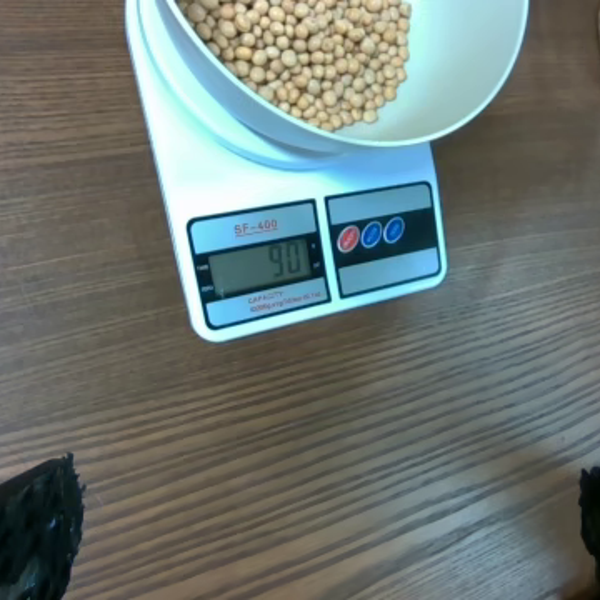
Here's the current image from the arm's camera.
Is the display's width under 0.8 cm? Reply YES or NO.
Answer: NO
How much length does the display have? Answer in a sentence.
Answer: It's 5.1 cm long.
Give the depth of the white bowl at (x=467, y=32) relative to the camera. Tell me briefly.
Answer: About 26.0 cm from the camera.
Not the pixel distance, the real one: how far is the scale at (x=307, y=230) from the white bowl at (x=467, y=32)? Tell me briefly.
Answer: approx 12.4 cm
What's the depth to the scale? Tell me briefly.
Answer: Depth: 28.3 cm.
